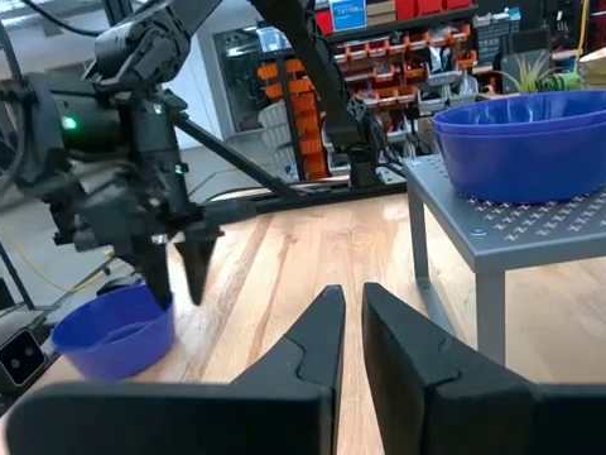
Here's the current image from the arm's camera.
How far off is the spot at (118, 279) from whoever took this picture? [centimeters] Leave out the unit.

58.2

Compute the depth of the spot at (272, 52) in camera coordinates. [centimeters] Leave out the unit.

264.9

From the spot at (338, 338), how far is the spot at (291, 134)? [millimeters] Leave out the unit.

2776

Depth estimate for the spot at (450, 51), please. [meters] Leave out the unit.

2.097

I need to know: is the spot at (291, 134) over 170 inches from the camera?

No.

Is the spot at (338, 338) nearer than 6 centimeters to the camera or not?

No.

